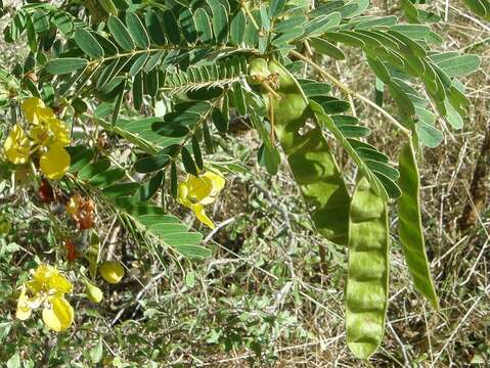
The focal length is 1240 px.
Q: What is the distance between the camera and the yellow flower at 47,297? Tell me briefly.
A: Estimated at 716 millimeters.
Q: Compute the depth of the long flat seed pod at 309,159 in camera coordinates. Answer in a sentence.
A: It's roughly 657 millimeters from the lens.
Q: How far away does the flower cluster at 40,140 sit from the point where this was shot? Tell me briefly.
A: About 648 millimeters from the camera.
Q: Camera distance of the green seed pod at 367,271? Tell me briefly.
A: About 682 millimeters.
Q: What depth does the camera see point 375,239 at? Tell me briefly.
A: 664 millimeters.
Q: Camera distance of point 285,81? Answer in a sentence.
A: It's roughly 623 millimeters from the lens.
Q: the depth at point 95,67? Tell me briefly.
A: Around 652 millimeters.
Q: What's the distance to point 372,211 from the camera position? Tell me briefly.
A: Around 654 millimeters.
